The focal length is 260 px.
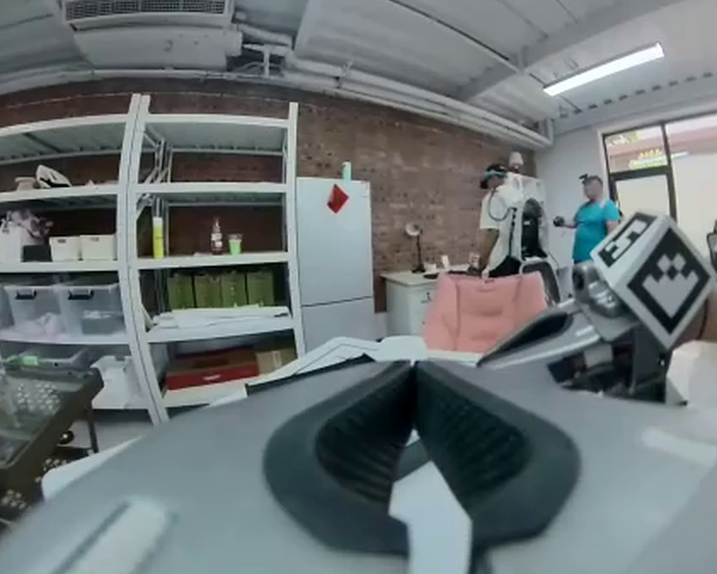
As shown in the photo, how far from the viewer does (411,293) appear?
2.11 m

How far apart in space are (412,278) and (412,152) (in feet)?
4.60

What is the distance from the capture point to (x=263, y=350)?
1.89 meters

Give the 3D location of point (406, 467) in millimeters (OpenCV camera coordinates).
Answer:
(55, 248, 323)

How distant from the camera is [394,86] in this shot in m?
1.85

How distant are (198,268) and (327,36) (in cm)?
219.7

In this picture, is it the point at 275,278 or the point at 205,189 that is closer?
the point at 205,189

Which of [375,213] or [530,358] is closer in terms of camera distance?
[530,358]

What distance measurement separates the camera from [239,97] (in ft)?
5.98

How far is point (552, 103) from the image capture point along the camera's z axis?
2275 millimetres

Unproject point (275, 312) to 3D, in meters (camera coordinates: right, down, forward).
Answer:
(-0.555, 0.177, 1.738)

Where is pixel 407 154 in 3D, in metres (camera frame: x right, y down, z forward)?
(0.502, -1.420, 2.463)

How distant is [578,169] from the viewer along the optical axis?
275.5cm

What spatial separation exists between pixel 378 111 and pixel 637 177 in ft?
12.54

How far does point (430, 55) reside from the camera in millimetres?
1783

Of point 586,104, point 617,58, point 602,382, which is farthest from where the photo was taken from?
point 586,104

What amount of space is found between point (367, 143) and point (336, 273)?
1433mm

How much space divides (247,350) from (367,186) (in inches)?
60.72

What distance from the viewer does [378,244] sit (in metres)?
2.52

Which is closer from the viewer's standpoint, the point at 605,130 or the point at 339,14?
the point at 339,14

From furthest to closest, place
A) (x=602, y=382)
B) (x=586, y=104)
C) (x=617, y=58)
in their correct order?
(x=586, y=104), (x=617, y=58), (x=602, y=382)

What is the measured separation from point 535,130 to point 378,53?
2.99 meters

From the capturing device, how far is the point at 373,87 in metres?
1.90
